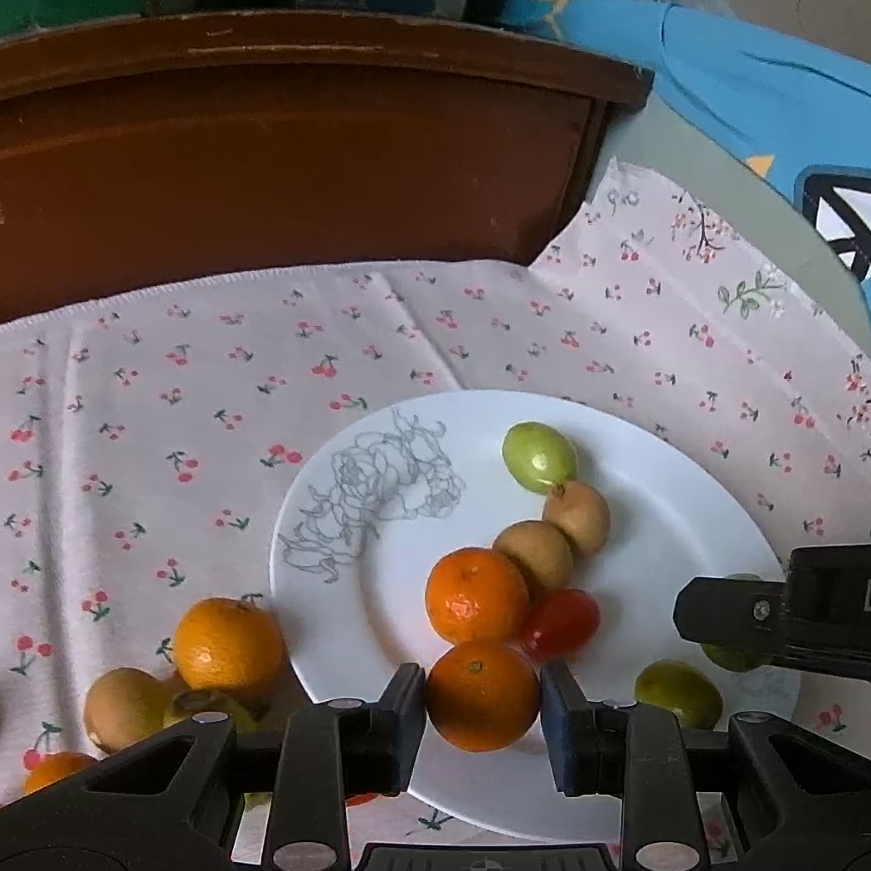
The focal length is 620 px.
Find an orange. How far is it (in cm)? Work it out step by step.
Pixel: (475, 589)
Edge pixels: (425, 595), (527, 595)
Size in the image = 527 - 425 = 102 px
True size ≈ 3.3 cm
Distance = focal length * true size / size in the image = 620 * 3.3 / 102 = 20.1 cm
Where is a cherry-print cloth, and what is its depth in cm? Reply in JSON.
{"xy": [37, 488], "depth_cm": 21.0}
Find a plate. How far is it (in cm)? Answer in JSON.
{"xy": [415, 484], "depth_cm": 25.1}
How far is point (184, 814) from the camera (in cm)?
6.4
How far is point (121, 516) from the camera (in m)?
0.21
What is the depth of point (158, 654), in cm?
18.2
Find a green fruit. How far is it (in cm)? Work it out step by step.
Pixel: (539, 458)
Edge pixels: (508, 470), (568, 439)
Size in the image = sqrt((568 - 508)^2 + (470 - 439)^2) = 68 px
True size ≈ 2.8 cm
Distance = focal length * true size / size in the image = 620 * 2.8 / 68 = 25.5 cm
